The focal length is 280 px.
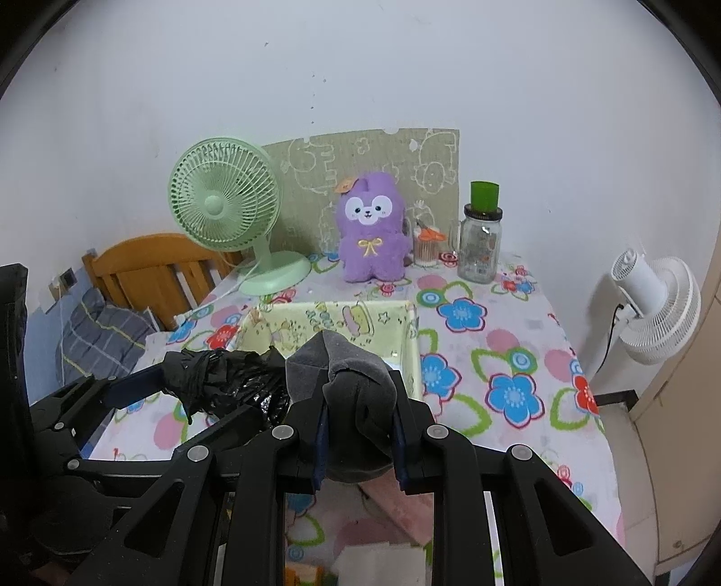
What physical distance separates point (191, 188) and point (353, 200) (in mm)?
307

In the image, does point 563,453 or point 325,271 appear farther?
point 325,271

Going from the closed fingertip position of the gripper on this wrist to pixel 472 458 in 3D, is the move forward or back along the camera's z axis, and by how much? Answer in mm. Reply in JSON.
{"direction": "back", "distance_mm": 67}

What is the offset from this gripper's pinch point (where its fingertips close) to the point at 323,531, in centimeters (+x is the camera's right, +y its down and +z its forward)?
(-3.4, 17.1, 6.7)

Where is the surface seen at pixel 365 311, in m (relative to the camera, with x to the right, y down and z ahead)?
(0.008, 0.003, 0.317)

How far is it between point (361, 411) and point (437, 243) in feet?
1.66

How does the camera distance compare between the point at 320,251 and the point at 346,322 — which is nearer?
the point at 346,322

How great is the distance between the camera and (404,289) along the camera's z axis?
50.5cm

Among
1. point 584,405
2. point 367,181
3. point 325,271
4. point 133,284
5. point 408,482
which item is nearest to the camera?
point 408,482

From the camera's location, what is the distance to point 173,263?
76.1cm

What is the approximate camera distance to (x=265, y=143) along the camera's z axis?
0.53 metres

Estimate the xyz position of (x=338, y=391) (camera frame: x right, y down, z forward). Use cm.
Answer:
(-0.7, 2.9, 9.4)

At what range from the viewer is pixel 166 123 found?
490 millimetres

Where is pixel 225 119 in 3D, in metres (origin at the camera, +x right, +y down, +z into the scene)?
(-0.315, -0.452, 0.492)

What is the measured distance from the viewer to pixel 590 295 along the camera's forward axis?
590 mm

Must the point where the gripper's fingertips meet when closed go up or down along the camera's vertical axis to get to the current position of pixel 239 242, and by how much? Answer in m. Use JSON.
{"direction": "up", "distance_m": 0.157}

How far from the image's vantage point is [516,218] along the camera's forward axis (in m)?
0.54

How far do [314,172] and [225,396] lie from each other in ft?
1.82

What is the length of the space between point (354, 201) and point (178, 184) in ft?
1.11

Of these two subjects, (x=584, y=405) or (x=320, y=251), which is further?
(x=320, y=251)

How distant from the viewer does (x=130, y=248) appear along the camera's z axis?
720 millimetres

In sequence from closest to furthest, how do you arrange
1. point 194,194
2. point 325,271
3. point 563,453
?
1. point 563,453
2. point 194,194
3. point 325,271

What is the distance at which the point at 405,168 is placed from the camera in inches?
20.66

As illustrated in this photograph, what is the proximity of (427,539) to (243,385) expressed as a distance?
0.21 metres

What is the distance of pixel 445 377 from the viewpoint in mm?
333

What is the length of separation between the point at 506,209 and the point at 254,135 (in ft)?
1.96

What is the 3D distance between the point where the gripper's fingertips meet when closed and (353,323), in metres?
0.20
